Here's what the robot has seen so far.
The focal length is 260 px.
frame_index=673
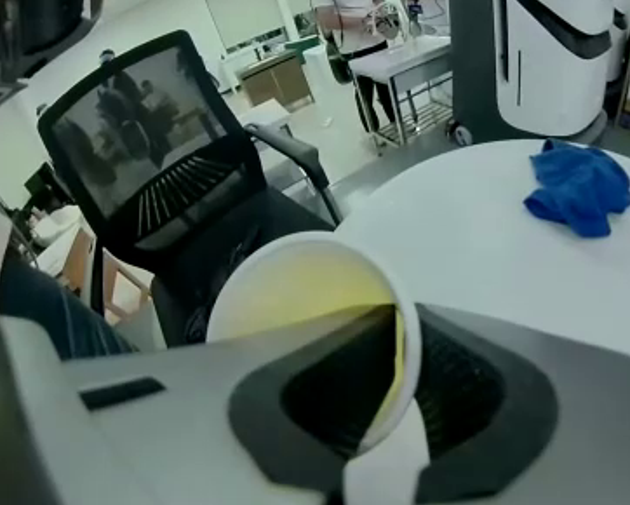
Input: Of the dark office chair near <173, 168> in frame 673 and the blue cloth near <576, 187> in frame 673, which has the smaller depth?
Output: The blue cloth.
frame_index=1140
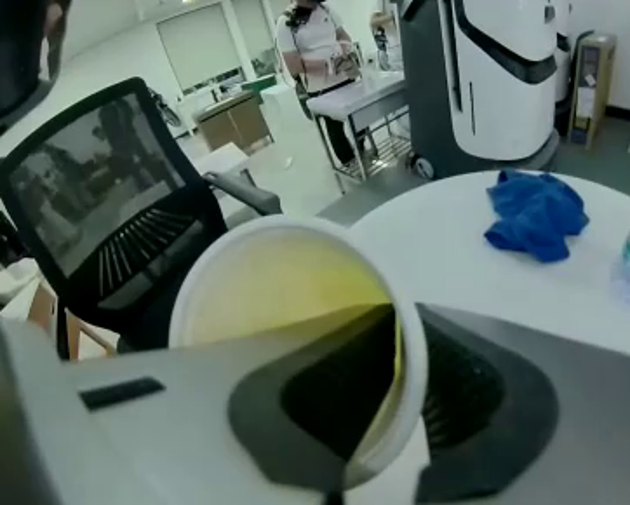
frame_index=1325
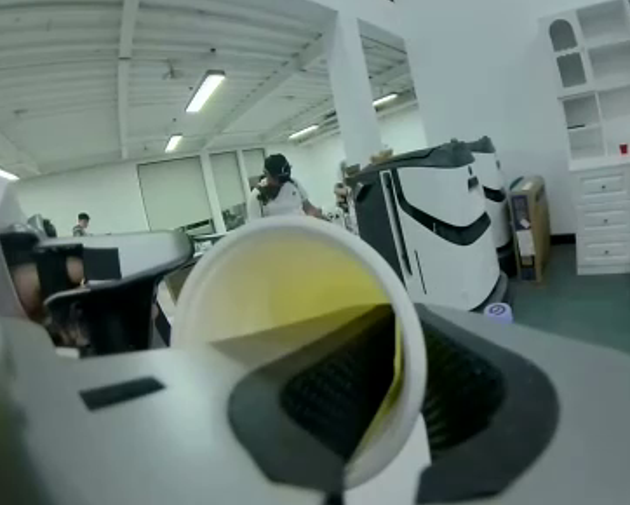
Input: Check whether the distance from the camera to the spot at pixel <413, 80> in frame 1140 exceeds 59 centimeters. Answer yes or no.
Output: Yes.
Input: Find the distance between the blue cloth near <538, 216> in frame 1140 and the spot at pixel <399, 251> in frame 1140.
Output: 16.6 centimeters.
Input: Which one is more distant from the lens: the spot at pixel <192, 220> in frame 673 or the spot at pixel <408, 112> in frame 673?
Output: The spot at pixel <408, 112> in frame 673.
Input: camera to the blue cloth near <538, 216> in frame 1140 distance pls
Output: 20.0 centimeters.
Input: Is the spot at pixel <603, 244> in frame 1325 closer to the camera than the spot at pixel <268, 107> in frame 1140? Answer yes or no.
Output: Yes.
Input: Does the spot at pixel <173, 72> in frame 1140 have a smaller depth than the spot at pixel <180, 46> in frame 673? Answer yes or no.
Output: No.
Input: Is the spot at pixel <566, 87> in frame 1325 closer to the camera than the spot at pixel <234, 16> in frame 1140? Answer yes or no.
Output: Yes.
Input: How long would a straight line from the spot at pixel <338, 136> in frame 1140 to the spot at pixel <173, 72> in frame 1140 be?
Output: 485.8 centimeters.
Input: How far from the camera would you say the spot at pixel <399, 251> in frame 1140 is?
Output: 31.2 centimeters.
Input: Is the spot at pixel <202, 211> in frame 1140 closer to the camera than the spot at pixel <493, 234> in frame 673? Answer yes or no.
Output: No.
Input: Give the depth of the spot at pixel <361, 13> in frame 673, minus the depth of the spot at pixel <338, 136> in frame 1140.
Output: -73.9 centimeters.
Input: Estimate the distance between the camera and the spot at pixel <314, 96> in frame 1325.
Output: 406.6 centimeters.
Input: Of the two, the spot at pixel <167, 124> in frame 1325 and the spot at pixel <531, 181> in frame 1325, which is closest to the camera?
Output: The spot at pixel <531, 181> in frame 1325.
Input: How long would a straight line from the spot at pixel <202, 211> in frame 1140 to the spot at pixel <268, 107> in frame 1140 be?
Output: 371.4 centimeters.
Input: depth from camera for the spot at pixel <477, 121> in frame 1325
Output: 171.7 centimeters.
